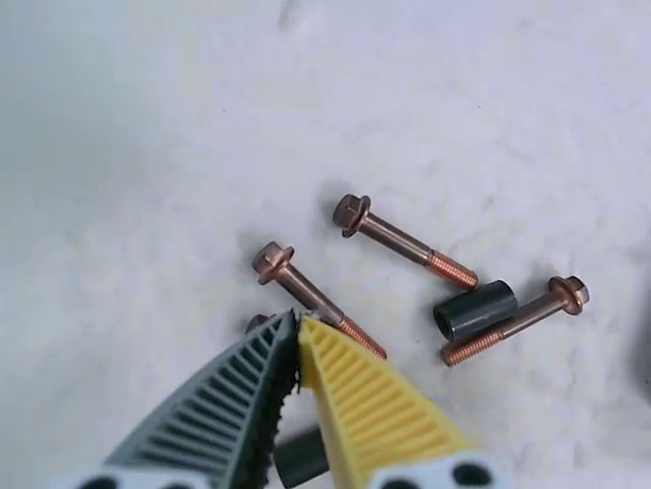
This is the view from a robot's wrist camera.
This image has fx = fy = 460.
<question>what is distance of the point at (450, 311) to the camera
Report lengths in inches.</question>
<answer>Around 7.9in</answer>
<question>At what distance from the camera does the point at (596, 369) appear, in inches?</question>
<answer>Around 8.5in</answer>
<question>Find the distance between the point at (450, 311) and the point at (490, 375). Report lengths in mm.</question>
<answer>Around 38mm</answer>
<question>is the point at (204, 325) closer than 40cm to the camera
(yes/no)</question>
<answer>Yes</answer>
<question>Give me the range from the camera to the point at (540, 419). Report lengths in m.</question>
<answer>Around 0.215m</answer>
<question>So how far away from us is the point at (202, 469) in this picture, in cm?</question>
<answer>Around 8.0cm</answer>
